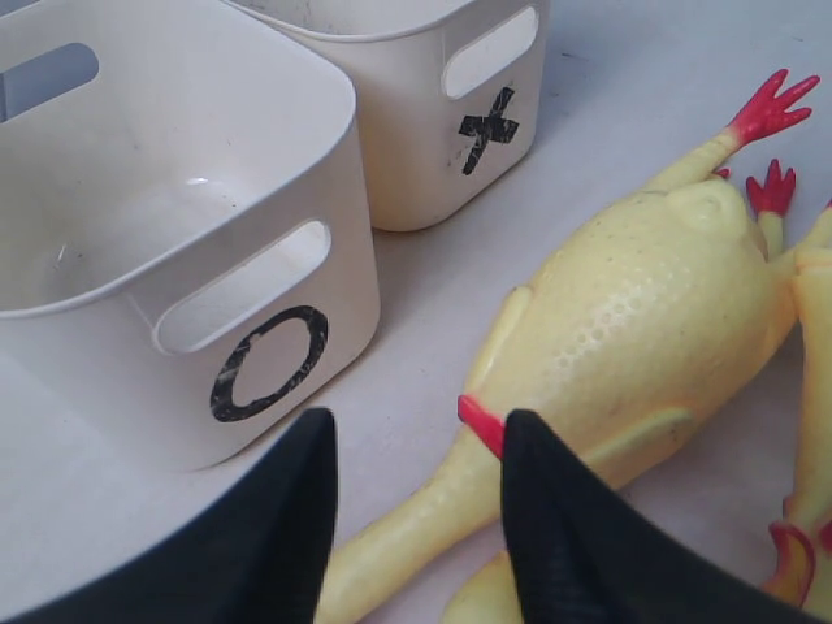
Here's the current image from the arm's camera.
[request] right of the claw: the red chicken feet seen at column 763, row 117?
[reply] yep
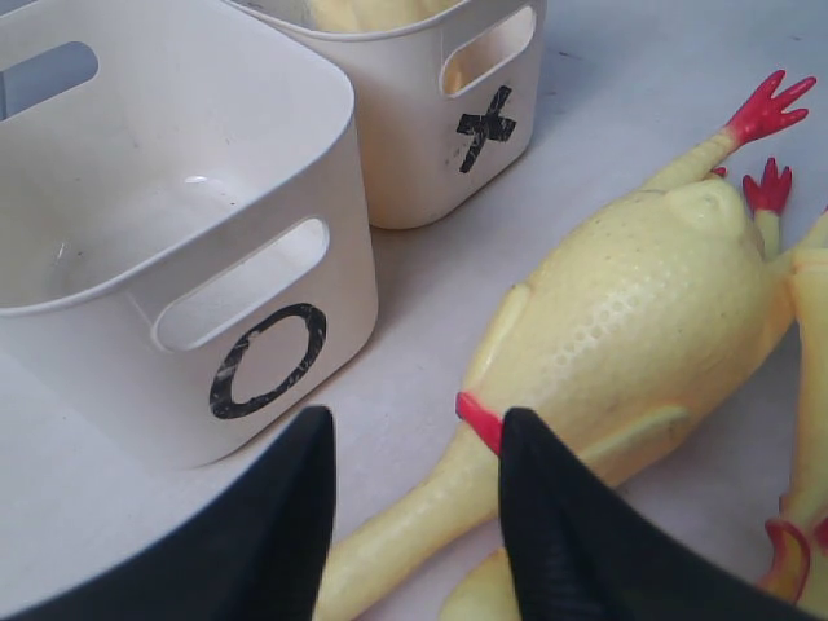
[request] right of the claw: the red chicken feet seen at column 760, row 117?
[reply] yep
